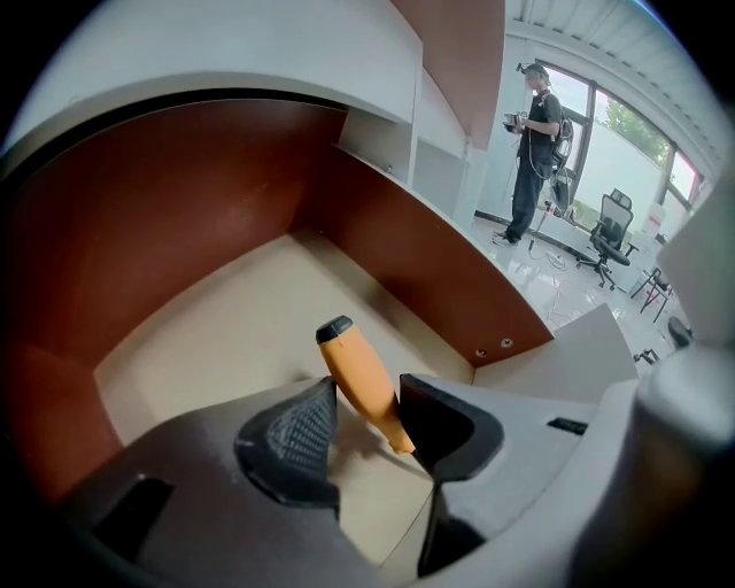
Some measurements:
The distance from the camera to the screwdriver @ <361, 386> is 9.6 centimeters.
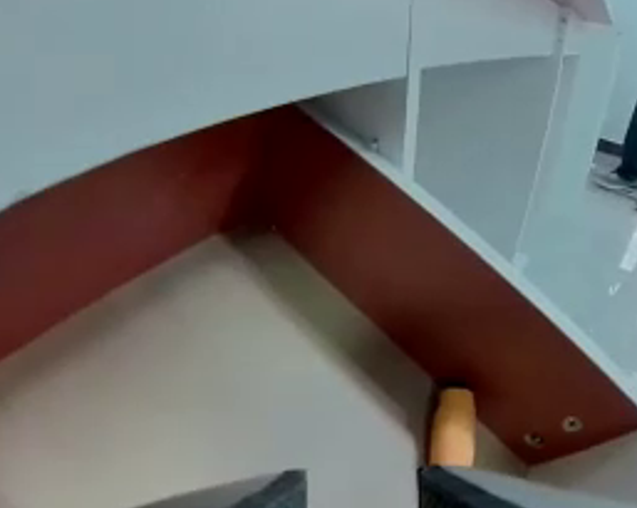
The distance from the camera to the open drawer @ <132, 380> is 19.5 centimeters.
